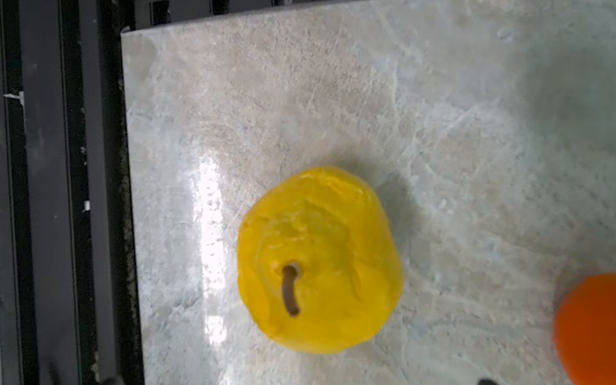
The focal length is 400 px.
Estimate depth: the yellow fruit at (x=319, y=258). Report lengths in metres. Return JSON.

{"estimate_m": 0.107}

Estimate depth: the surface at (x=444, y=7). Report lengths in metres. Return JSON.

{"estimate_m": 0.153}

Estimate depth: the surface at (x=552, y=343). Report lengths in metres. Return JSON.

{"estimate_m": 0.157}

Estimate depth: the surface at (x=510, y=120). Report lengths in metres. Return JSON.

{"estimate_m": 0.153}

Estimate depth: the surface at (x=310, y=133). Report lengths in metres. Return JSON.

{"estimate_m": 0.162}

